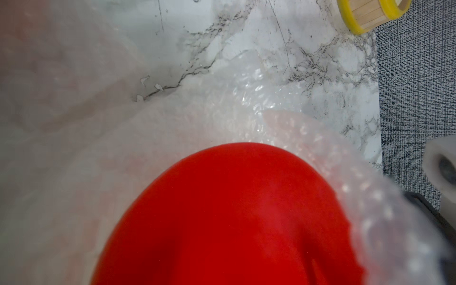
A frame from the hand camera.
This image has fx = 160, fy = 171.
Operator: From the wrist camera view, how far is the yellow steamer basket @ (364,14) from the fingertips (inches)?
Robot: approx. 15.0 inches
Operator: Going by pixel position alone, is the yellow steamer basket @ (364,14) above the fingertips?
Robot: yes
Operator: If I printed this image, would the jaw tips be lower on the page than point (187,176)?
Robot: yes
